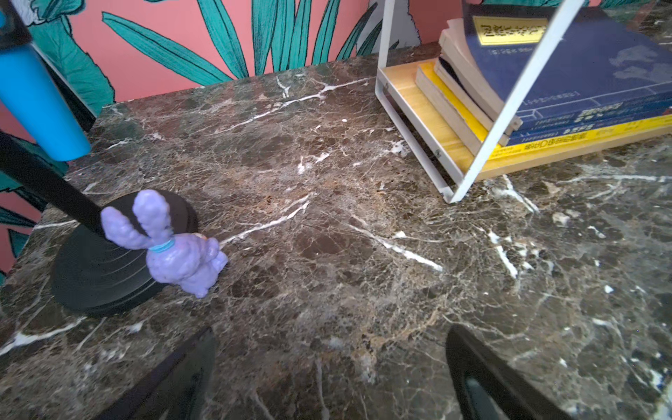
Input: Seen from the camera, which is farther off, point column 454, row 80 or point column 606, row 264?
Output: point column 454, row 80
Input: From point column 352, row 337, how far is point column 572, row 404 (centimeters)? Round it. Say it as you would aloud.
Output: thirteen centimetres
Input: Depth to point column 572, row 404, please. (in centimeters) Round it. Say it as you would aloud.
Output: fourteen centimetres
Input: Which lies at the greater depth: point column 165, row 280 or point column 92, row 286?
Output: point column 92, row 286
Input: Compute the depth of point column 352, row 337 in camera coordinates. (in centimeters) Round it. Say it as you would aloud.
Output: seventeen centimetres
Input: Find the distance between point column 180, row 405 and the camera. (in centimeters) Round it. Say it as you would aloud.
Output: eight centimetres
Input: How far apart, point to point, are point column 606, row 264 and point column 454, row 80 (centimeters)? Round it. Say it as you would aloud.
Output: nineteen centimetres
